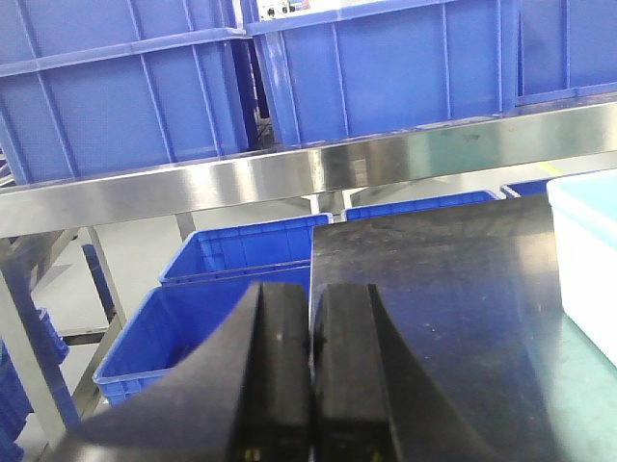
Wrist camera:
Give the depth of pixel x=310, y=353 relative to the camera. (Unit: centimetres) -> The distance between the camera and pixel x=310, y=353 comes out to 9.5 cm.
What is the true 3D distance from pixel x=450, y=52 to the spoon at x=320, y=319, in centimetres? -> This photo doesn't show any spoon.
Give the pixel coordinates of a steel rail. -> x=289, y=174
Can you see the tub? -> Yes.
